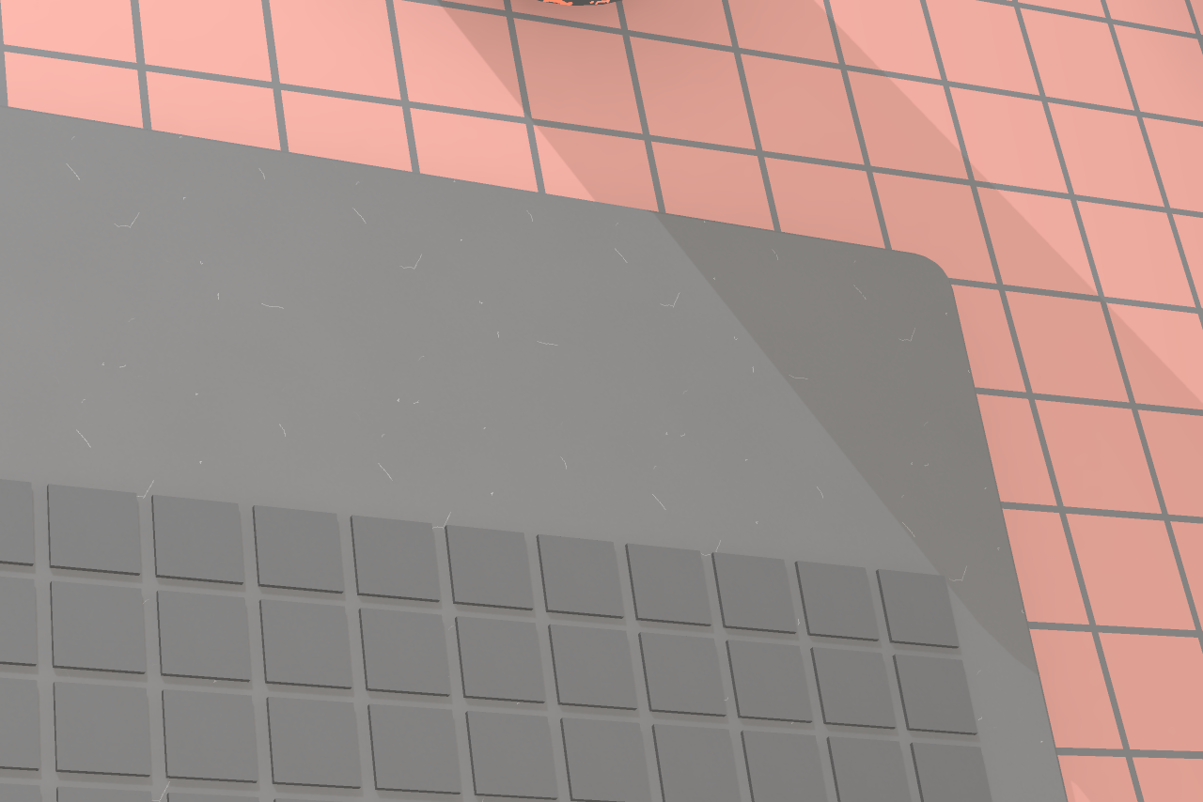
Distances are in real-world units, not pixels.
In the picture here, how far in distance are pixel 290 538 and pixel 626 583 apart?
6.9cm

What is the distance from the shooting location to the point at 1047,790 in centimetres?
54.6

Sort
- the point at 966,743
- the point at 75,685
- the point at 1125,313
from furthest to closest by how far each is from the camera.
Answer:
the point at 1125,313 > the point at 966,743 > the point at 75,685

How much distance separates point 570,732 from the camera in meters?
0.50

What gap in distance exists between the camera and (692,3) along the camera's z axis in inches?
24.96

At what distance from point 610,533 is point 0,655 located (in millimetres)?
126

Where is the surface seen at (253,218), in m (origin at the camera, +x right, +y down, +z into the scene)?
(-0.068, -0.035, 0.531)

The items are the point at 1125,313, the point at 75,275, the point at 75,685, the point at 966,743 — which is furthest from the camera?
the point at 1125,313

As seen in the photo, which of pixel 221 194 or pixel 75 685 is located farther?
pixel 221 194

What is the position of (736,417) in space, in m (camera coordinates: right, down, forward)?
(0.028, 0.003, 0.560)

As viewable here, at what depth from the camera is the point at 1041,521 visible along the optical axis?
599 mm

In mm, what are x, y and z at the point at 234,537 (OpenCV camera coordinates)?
(-66, 25, 492)

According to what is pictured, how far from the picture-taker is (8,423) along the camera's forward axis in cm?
48.5

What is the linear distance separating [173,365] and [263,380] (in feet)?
0.06

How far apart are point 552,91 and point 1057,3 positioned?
6.30 inches

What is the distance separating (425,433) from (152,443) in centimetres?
5.5

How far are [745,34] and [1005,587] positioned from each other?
15.0 centimetres

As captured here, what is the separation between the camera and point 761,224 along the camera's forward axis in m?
0.61

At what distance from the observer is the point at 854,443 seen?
1.871 ft

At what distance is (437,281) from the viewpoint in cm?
54.3

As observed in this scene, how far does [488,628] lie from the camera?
0.51 m

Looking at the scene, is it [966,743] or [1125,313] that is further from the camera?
[1125,313]

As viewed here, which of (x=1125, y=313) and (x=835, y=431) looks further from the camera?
(x=1125, y=313)
